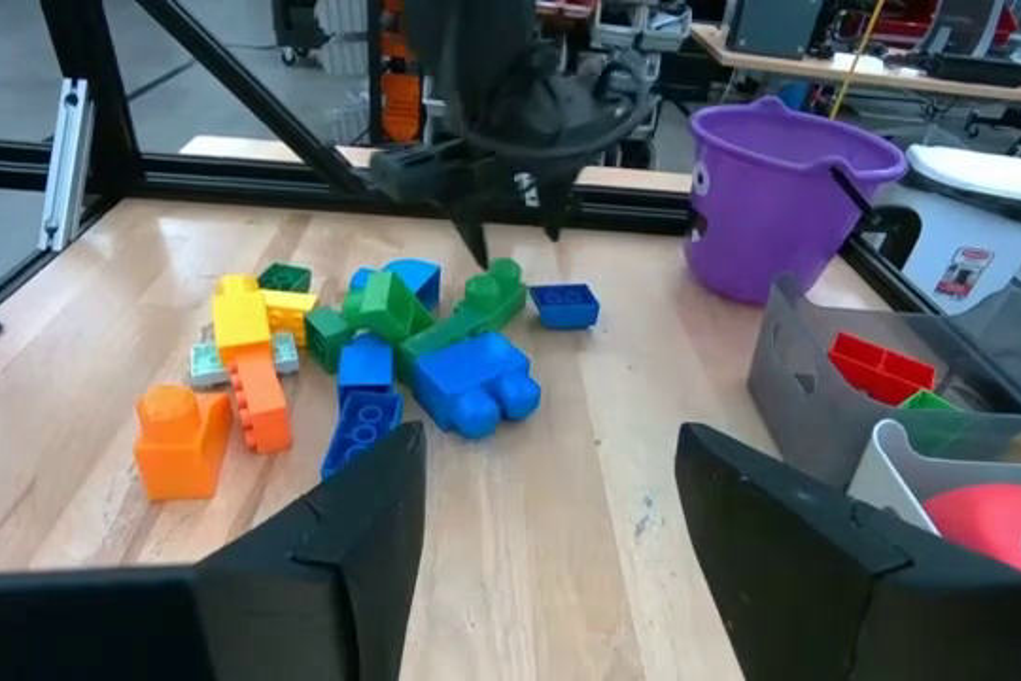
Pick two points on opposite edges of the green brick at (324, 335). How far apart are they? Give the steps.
True size ≈ 3.4 cm
Edge pixels: (314, 358), (335, 312)
Size in pixels = √((335 - 314)² + (358 - 312)²) = 51 px
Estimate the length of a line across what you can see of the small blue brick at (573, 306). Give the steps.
True size ≈ 4.6 cm
Edge pixels: (537, 306), (598, 306)
Size in pixels = 598 - 537 = 61 px
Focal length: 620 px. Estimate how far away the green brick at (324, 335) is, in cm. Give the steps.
Distance from the camera = focal length × true size / size in pixels = 620 × 3.4 / 51 = 41.3 cm
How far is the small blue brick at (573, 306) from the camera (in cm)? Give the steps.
Distance from the camera = focal length × true size / size in pixels = 620 × 4.6 / 61 = 46.8 cm
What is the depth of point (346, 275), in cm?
50.1
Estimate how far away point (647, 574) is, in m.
0.299
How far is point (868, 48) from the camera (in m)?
2.190
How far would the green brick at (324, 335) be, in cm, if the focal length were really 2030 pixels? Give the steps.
Distance from the camera = focal length × true size / size in pixels = 2030 × 3.4 / 51 = 135.3 cm
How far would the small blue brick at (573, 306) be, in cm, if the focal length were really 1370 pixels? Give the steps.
Distance from the camera = focal length × true size / size in pixels = 1370 × 4.6 / 61 = 103.3 cm
